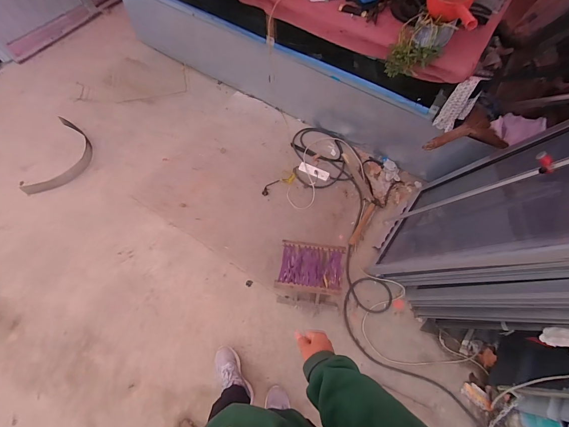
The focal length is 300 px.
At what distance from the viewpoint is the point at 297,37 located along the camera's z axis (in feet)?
6.543

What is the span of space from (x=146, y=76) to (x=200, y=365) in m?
1.920

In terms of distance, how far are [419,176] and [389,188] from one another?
25.5cm

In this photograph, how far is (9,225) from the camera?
1714 millimetres

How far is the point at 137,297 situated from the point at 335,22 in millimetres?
1598

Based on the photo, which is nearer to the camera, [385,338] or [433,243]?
[385,338]

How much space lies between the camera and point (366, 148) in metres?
1.853

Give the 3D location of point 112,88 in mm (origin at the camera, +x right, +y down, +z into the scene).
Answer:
(-1161, -842, 2114)

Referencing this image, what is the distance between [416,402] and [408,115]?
1540 millimetres

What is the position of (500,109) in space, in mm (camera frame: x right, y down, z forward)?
(1384, -661, 1883)

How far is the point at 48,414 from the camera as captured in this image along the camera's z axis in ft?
4.221

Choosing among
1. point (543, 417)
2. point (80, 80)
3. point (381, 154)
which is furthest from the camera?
point (80, 80)

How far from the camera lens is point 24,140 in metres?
1.905

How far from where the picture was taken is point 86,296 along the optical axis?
1.512m

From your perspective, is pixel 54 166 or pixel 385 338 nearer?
pixel 385 338

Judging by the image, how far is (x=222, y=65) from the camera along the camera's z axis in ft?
6.745

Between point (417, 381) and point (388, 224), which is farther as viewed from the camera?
point (388, 224)

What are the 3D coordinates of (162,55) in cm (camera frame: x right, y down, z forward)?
(-86.0, -110.9, 219.9)

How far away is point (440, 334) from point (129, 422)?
4.796 feet

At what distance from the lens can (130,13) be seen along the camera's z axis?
6.803 feet

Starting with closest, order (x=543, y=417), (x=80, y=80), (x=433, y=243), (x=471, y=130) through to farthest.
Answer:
(x=543, y=417) → (x=471, y=130) → (x=433, y=243) → (x=80, y=80)

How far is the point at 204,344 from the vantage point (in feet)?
4.636

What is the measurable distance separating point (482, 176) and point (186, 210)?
154.8 centimetres
